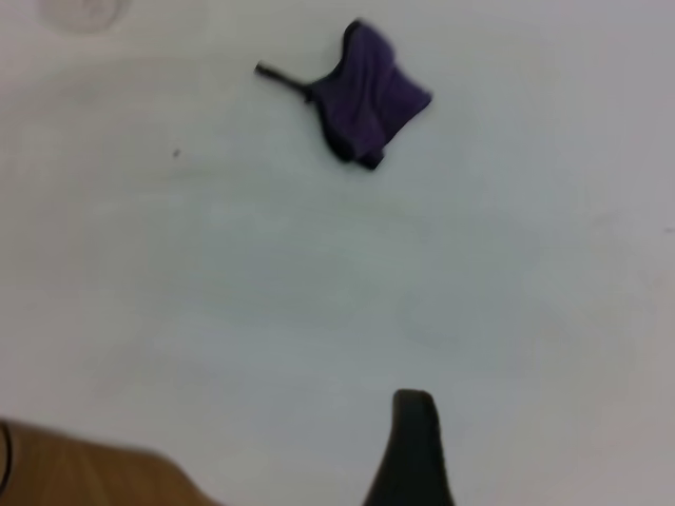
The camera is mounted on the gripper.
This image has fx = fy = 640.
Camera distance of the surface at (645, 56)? 26.0 in
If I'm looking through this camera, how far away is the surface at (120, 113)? 23.6 in
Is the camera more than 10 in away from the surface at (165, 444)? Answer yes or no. yes
